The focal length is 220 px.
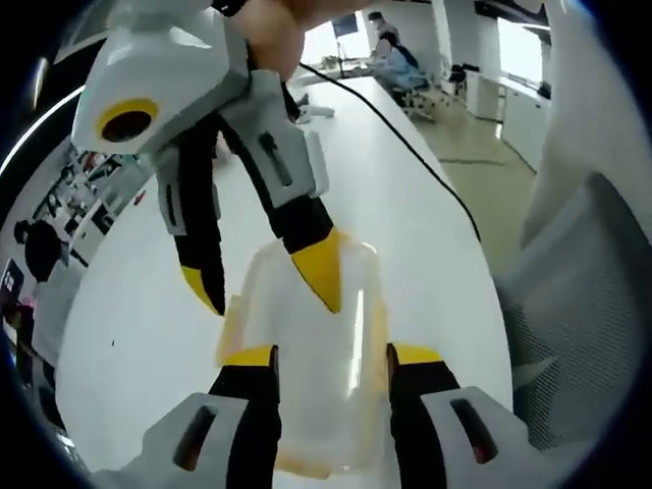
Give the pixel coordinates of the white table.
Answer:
(132, 316)

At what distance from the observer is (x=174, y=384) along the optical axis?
0.572 ft

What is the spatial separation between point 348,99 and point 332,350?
92.1cm

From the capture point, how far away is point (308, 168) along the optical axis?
9.5 cm

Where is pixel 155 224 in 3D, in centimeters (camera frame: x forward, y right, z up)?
(43.1, -46.5, 5.4)

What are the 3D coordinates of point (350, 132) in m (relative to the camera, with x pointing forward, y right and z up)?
(0.497, 0.050, 0.285)

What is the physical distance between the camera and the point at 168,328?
0.753 ft

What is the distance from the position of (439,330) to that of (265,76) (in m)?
0.235

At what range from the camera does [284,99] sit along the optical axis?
82 millimetres

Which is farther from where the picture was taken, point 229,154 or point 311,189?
point 229,154

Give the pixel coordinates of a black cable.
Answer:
(412,150)

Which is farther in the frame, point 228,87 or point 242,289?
point 242,289

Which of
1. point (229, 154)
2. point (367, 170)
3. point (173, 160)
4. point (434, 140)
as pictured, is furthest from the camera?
point (434, 140)

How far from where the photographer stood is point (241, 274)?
0.269 meters

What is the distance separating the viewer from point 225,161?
0.553 m

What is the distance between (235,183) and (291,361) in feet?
1.300

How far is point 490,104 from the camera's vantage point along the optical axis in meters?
2.025

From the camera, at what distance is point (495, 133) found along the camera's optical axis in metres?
2.027

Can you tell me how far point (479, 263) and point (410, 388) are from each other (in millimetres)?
213
